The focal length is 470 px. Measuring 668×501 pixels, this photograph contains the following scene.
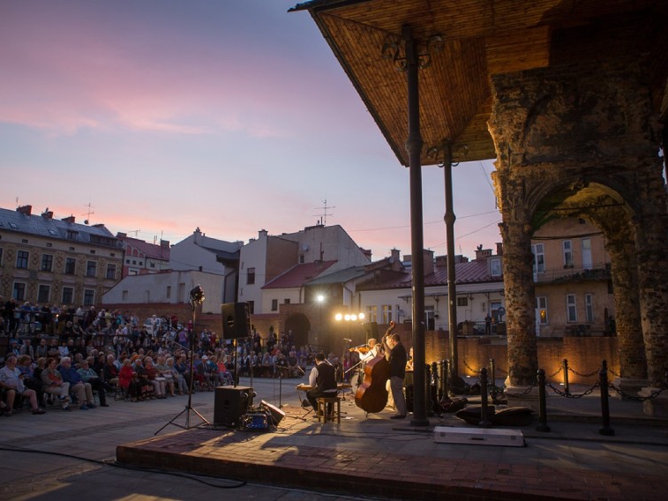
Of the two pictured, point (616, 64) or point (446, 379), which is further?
point (446, 379)

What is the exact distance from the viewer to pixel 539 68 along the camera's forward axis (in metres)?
11.3

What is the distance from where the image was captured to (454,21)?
32.3ft

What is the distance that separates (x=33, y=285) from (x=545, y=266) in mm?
45903

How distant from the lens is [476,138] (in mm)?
16254

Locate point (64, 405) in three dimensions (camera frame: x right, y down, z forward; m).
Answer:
(-7.13, 4.10, 12.16)

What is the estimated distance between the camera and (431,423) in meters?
8.91

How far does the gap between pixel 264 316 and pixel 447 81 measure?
96.1 ft

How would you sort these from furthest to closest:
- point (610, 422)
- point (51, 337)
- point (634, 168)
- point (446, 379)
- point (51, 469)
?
point (51, 337) > point (446, 379) > point (634, 168) > point (610, 422) > point (51, 469)

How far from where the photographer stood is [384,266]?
3982 cm

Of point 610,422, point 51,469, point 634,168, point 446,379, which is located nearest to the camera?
point 51,469

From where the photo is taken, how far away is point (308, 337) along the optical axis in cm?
3711

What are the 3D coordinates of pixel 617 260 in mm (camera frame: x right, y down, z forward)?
(7889, 286, 13248)

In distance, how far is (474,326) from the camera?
101 ft

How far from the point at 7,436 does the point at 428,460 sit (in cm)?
770

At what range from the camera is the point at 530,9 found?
31.5 ft

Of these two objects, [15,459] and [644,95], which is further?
[644,95]

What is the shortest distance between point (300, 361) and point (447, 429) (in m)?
22.5

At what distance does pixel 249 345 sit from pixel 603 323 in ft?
70.8

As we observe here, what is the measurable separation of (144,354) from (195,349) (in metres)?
6.12

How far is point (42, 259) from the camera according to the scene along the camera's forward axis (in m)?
46.6

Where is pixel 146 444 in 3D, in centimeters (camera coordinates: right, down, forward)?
(-287, 297, 709)
